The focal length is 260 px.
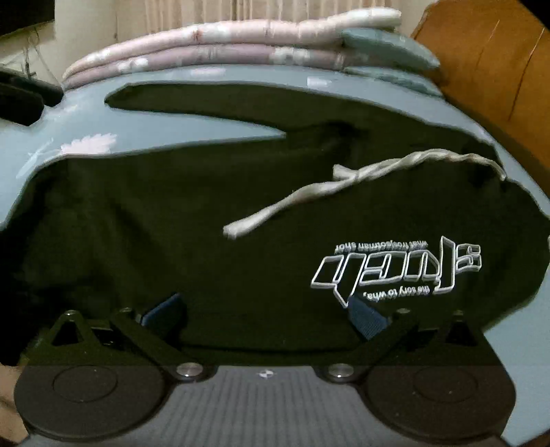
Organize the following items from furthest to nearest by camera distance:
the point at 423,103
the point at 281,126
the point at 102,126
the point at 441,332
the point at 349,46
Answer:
the point at 349,46, the point at 423,103, the point at 102,126, the point at 281,126, the point at 441,332

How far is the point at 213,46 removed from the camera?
2.892 ft

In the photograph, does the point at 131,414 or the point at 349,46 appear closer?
the point at 131,414

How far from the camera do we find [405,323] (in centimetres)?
7.9

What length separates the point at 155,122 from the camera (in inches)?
14.75

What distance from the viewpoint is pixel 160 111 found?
416 mm

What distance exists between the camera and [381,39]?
713 millimetres

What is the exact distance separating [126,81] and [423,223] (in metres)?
1.13

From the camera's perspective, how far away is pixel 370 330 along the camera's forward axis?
0.10m

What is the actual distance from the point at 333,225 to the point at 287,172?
2.96 inches

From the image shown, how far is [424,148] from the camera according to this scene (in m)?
0.31

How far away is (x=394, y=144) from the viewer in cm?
30.7

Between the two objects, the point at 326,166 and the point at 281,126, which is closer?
the point at 326,166

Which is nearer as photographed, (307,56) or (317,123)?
(317,123)

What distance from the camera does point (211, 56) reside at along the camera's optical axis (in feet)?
2.94

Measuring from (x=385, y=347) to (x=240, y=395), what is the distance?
45mm

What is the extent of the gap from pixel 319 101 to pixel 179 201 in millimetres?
362

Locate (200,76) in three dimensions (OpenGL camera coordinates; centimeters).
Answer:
(-22.4, 51.6, -69.0)

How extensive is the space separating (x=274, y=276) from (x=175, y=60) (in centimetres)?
118.5

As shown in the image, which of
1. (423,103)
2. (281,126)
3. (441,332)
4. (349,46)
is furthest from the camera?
(349,46)

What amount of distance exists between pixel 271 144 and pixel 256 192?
0.09 metres

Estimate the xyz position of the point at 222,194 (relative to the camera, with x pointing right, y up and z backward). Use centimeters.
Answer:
(-4.2, 3.8, -22.3)

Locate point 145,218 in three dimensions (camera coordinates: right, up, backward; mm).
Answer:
(-104, 16, -200)
